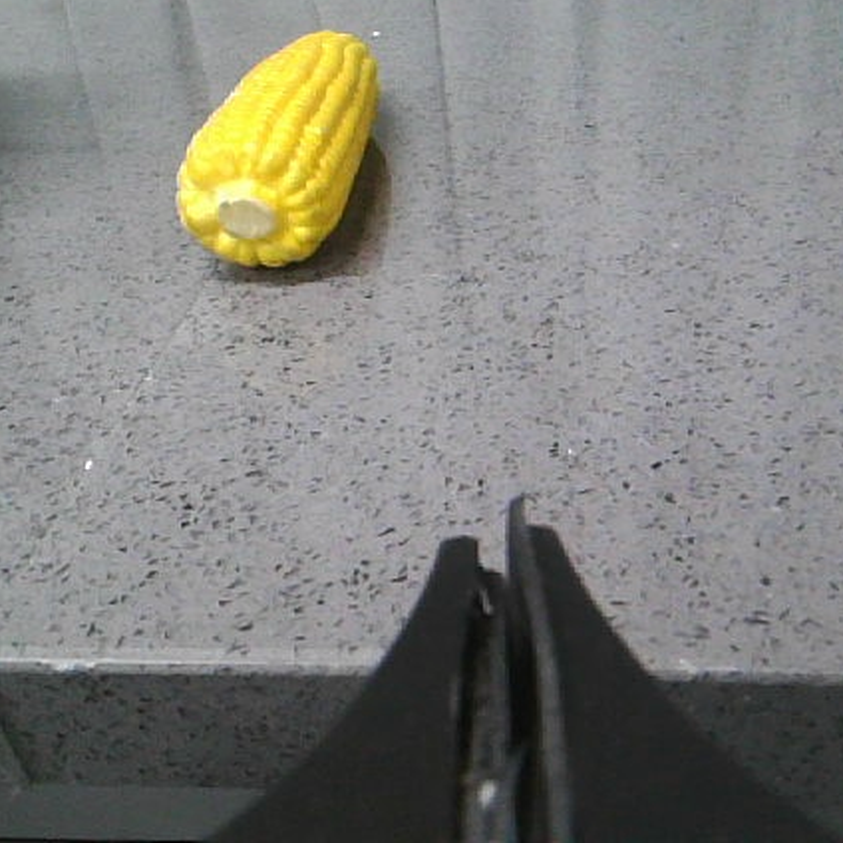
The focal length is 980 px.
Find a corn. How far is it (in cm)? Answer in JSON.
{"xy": [271, 166], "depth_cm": 29.3}
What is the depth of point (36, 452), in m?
0.247
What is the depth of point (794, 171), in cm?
35.8
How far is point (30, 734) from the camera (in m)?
0.199
